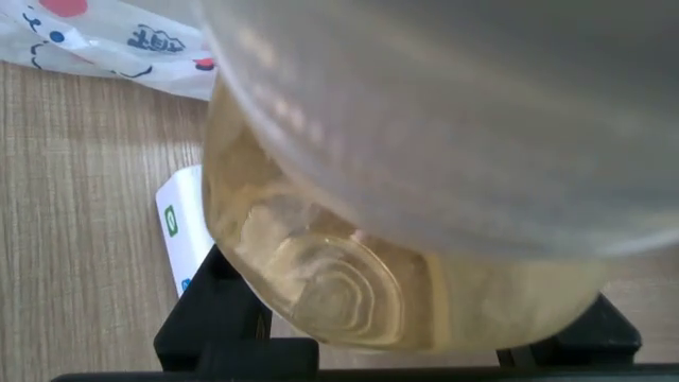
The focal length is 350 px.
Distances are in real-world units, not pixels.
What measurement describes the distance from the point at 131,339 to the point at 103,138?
5.04 inches

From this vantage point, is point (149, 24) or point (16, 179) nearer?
point (16, 179)

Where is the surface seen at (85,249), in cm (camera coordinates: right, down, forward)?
(-14.9, 3.5, 20.2)

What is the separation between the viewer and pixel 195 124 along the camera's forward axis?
26.5cm

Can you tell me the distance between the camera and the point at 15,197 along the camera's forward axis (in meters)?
0.191

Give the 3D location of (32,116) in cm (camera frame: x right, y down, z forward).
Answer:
(-18.4, -4.4, 20.7)

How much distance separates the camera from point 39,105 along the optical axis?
21.0 centimetres

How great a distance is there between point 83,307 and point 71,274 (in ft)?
0.065

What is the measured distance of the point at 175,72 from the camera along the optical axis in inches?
8.50

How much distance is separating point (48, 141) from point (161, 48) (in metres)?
0.105

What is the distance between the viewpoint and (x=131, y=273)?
0.696 ft

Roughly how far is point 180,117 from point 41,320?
0.500 ft

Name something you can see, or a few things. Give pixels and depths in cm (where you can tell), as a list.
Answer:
- scanner [183,228]: 20.0 cm
- bottle [424,159]

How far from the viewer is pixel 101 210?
213mm

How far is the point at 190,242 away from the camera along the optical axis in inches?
7.70

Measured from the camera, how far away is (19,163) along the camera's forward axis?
19.6cm

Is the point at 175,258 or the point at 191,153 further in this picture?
the point at 191,153
